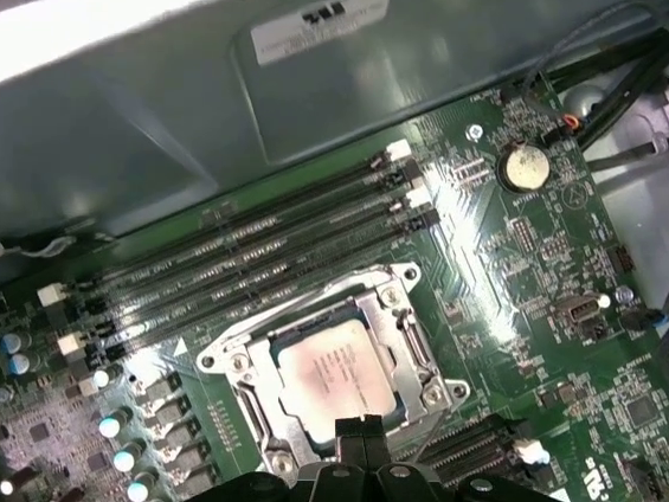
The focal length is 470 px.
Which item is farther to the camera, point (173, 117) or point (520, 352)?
point (520, 352)

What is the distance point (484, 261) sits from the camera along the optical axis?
20.9 cm

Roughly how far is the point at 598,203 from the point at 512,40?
0.093m

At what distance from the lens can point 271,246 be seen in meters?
0.201

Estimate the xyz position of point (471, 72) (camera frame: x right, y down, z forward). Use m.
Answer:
(0.054, -0.071, 0.186)

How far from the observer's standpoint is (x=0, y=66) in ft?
0.172

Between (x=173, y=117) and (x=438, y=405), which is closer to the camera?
(x=173, y=117)

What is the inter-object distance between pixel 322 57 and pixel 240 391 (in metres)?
0.139

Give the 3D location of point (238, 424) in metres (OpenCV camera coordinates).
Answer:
(-0.041, 0.074, 0.198)

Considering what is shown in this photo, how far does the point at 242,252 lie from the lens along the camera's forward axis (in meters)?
0.200

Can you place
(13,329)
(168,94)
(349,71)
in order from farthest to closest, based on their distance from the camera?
(13,329), (349,71), (168,94)

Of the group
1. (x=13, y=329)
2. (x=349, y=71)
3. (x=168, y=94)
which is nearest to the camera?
(x=168, y=94)

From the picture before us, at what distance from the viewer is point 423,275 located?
8.15 inches

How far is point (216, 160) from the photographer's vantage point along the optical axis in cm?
15.8

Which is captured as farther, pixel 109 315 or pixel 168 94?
pixel 109 315

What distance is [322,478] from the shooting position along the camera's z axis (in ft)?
0.345

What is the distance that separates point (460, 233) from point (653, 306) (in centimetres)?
10.6

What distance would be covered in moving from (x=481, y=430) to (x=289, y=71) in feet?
0.549

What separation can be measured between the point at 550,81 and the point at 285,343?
180 mm

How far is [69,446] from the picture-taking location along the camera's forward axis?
0.193 m

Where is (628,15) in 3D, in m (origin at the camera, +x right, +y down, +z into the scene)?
(0.124, -0.099, 0.196)

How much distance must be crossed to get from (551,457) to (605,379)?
0.142ft

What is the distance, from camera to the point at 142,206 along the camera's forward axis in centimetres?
18.0
